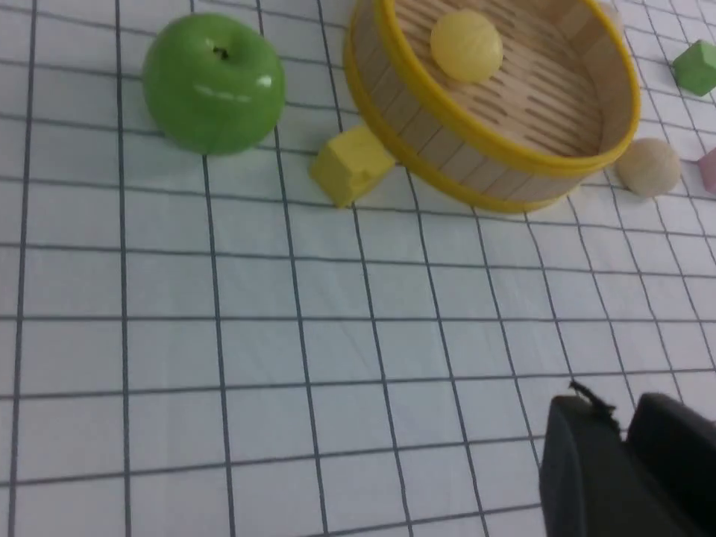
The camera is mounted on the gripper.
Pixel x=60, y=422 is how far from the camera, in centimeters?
31 centimeters.
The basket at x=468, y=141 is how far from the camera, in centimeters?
42 centimeters.
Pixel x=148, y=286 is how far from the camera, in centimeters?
35 centimeters.
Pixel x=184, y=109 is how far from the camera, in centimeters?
36 centimeters.
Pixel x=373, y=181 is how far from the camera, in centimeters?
43 centimeters.
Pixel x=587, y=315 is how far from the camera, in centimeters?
48 centimeters.
